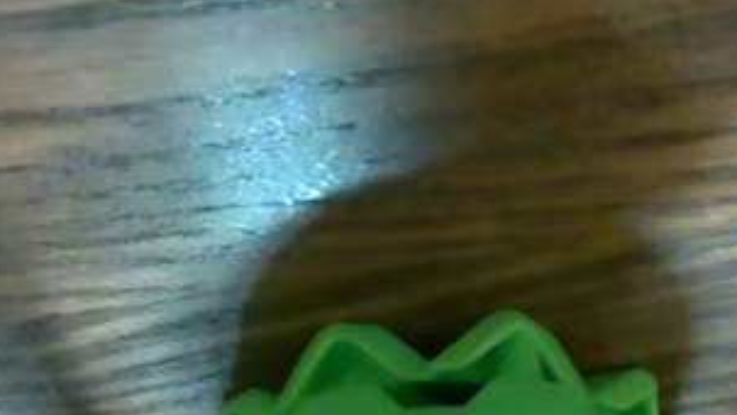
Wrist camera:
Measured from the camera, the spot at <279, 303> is 7.4 cm away.
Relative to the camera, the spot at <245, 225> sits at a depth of 6.8 cm.
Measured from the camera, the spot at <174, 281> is 7.2 cm away.
